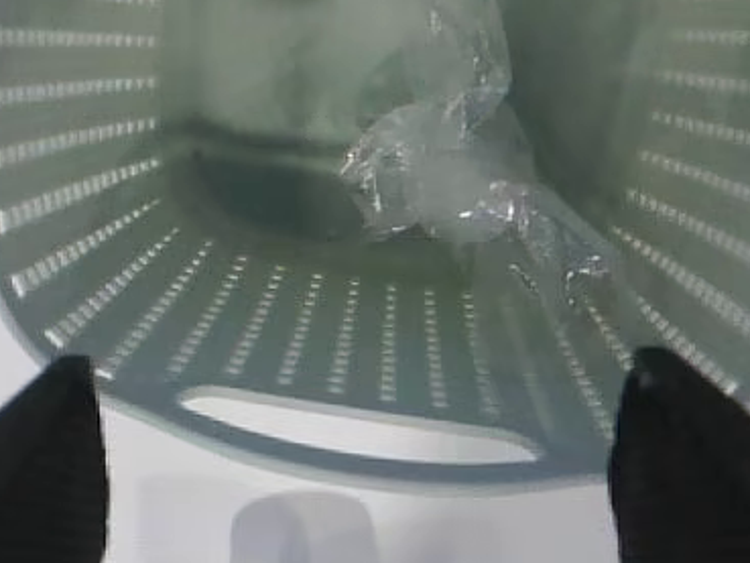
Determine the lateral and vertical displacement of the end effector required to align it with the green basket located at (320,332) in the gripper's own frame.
It's 0.6 centimeters to the left and 5.6 centimeters down.

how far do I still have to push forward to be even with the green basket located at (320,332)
9.5 centimeters in the pointing direction.

